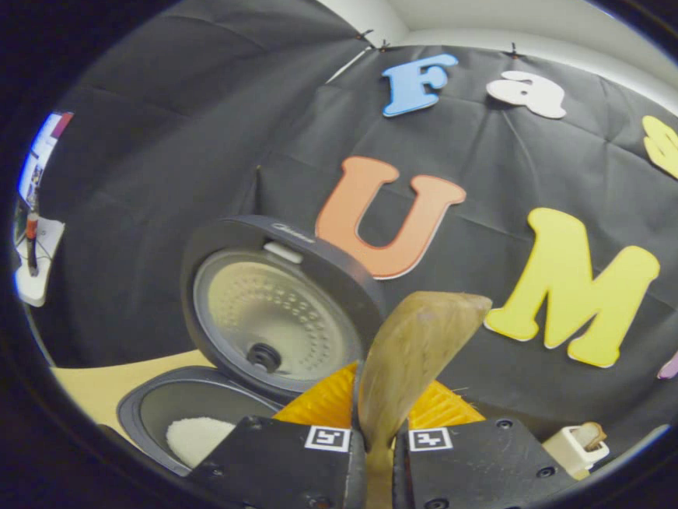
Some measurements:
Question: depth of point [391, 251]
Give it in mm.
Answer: 522 mm

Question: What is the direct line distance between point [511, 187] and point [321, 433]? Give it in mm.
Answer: 565 mm

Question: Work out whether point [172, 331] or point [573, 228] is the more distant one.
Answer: point [172, 331]

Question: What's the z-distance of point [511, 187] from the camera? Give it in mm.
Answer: 430 mm

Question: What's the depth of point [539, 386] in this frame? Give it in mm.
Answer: 311 mm

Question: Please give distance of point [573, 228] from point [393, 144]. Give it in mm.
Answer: 485 mm

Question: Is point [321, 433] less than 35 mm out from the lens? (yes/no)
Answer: no

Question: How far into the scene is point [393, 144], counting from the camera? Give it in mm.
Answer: 599 mm

